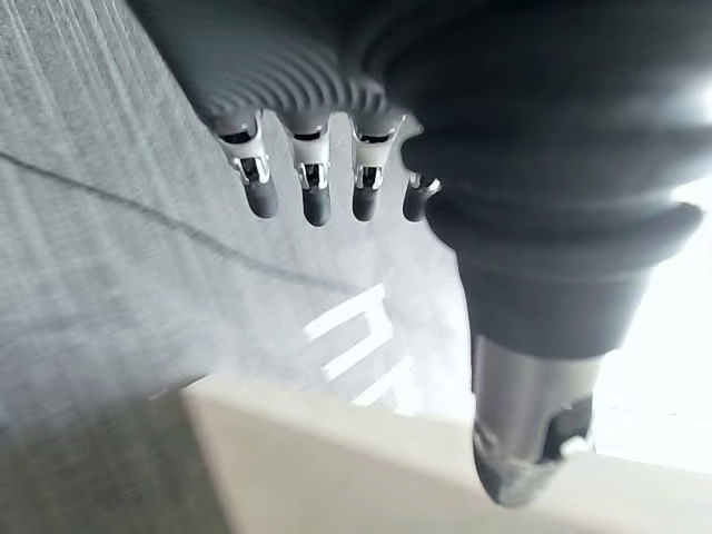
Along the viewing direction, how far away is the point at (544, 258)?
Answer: around 5.4 cm
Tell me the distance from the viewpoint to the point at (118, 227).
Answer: around 57.8 cm
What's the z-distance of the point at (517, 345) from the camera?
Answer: around 6.6 cm
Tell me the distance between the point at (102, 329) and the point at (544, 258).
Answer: around 66.6 cm
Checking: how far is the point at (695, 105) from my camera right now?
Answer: around 4.2 cm
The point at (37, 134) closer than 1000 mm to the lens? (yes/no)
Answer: yes
